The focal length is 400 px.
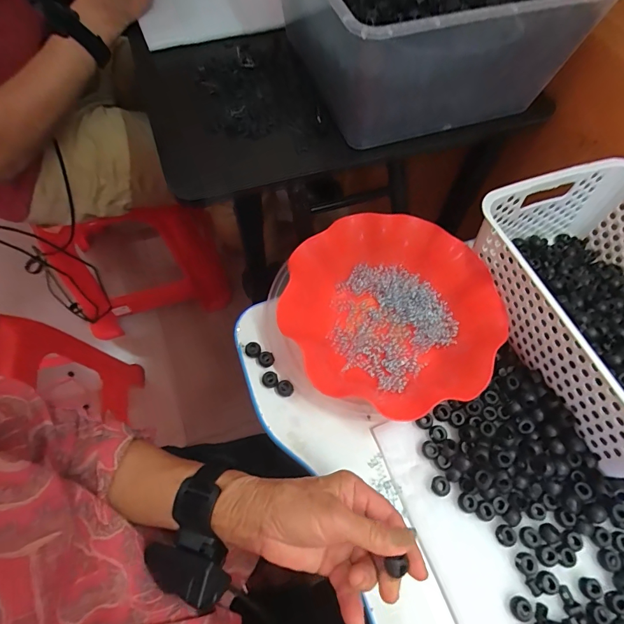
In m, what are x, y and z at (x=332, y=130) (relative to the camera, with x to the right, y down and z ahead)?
(0.024, -0.209, 0.455)

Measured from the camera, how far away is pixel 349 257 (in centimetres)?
48.1

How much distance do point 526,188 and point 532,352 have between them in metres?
0.177

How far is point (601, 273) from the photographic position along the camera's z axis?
0.480 metres

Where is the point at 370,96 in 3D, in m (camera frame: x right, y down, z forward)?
(0.058, -0.214, 0.393)

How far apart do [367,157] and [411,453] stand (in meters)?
0.334

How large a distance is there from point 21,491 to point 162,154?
1.048ft

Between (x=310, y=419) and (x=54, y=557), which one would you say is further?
(x=310, y=419)

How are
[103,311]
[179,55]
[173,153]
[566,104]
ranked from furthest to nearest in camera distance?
1. [103,311]
2. [179,55]
3. [566,104]
4. [173,153]

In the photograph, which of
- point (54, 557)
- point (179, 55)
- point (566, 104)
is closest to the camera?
point (54, 557)

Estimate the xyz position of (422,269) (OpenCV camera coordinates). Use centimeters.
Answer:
(13.3, -5.2, 47.6)

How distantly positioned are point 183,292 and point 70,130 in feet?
1.611

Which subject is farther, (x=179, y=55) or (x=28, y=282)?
(x=28, y=282)

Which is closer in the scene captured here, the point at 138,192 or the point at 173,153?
the point at 173,153

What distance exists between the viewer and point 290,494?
1.000 ft

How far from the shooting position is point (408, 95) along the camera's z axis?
41.1 cm

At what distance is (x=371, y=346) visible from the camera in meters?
0.447

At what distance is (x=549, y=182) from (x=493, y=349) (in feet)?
0.659

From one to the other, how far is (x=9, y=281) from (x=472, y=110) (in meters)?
1.149

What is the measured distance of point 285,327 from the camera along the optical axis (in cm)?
39.0

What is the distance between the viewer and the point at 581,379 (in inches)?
14.12

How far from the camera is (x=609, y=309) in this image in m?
0.425

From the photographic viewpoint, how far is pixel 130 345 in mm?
1212
